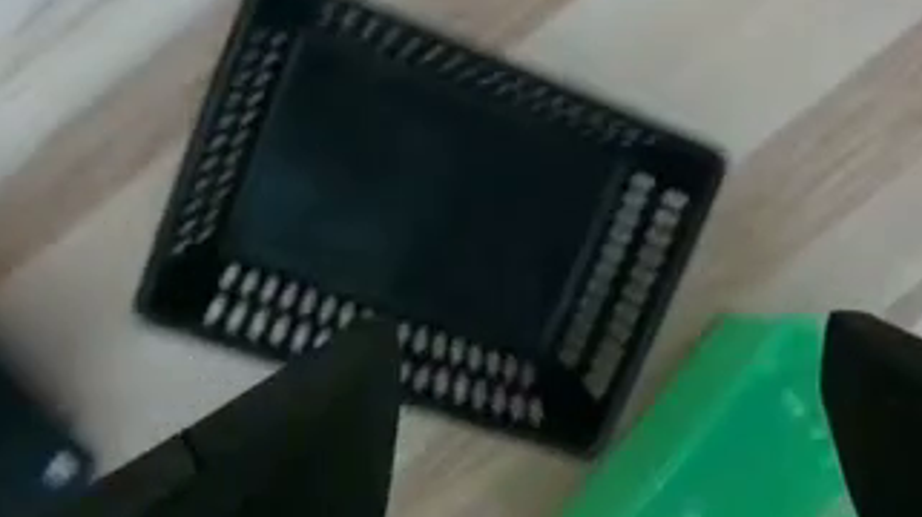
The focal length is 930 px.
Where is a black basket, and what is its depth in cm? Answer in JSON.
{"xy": [412, 188], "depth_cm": 33.7}
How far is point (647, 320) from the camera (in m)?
0.307
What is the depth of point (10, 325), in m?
0.322
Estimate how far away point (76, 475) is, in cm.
31.0
